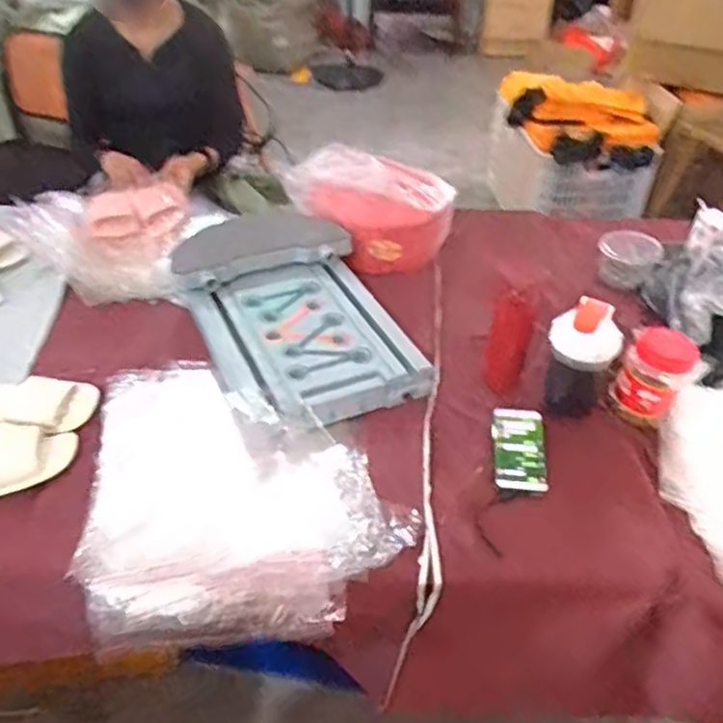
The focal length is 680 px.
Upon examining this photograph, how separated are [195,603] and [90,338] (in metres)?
0.507

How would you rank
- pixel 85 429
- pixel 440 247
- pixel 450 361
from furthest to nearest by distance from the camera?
1. pixel 440 247
2. pixel 450 361
3. pixel 85 429

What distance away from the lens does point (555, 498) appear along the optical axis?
0.973m

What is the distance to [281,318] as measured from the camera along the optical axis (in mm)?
1215

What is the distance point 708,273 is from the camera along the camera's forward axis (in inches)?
50.29

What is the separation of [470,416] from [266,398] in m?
0.336

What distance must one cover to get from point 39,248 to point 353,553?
1031 millimetres

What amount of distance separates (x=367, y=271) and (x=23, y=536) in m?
0.803

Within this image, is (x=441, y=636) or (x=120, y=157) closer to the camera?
(x=441, y=636)

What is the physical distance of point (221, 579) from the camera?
86.3 centimetres

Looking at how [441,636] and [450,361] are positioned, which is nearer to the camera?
[441,636]

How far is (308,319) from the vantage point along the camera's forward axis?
1.201 m

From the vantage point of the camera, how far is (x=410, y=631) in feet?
3.014

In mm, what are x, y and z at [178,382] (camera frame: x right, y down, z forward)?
(-307, 35, 1150)

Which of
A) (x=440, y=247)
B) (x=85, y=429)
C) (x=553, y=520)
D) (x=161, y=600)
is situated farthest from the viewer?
(x=440, y=247)

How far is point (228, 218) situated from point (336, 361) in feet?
1.509

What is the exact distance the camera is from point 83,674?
1440 millimetres

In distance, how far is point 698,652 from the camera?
93.9cm

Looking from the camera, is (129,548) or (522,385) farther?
(522,385)

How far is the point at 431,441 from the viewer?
3.484 feet

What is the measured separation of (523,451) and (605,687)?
36.4cm

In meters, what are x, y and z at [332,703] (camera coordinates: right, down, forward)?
(-0.060, 0.698, 1.399)

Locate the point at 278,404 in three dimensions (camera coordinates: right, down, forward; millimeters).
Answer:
(-126, 65, 1039)
